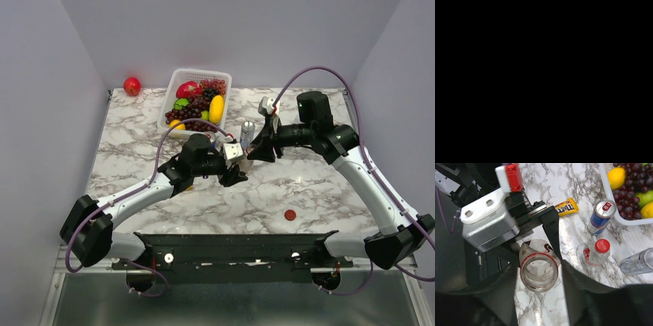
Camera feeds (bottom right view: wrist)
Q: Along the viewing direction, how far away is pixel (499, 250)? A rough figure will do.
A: 17 cm
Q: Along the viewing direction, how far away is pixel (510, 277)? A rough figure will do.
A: 12 cm
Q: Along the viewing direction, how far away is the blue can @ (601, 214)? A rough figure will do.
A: 33 cm
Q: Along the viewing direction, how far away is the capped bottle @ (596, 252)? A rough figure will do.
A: 30 cm
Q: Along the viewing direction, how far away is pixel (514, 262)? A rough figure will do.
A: 14 cm
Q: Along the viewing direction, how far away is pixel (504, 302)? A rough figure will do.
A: 10 cm
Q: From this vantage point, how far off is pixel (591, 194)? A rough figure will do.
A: 49 cm
